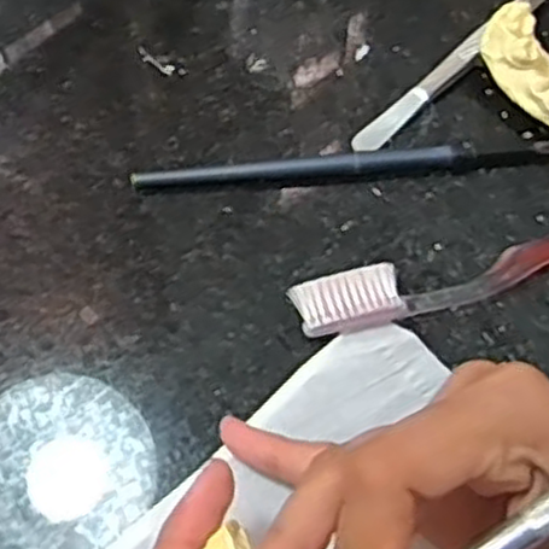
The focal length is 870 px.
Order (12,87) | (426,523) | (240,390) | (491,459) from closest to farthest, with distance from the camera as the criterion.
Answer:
1. (491,459)
2. (426,523)
3. (240,390)
4. (12,87)

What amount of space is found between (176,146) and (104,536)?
141mm

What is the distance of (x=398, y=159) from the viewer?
0.33 metres

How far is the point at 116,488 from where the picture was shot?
0.952ft

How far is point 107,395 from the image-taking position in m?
0.30

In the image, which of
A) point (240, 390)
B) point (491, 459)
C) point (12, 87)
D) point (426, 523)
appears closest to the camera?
point (491, 459)

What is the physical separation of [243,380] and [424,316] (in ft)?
0.22

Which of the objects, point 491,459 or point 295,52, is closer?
point 491,459

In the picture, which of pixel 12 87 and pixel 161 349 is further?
pixel 12 87

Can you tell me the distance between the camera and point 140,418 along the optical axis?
298 millimetres

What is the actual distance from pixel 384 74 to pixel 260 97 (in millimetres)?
52

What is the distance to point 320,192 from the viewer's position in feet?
1.09

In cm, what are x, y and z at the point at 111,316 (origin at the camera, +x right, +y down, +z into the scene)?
(-5.8, 1.4, 30.9)

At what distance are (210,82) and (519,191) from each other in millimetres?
129

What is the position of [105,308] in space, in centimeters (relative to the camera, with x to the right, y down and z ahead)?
(-6.0, 1.1, 31.0)

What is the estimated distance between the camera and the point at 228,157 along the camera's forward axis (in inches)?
13.20

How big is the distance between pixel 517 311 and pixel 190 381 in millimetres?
118

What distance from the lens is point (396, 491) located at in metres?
0.21

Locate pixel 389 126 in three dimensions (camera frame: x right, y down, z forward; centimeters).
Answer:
(4.5, -5.8, 33.9)

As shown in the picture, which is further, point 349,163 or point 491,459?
point 349,163

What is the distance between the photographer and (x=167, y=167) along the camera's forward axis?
0.33m

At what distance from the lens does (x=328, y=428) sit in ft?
0.97

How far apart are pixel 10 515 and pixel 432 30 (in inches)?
9.71
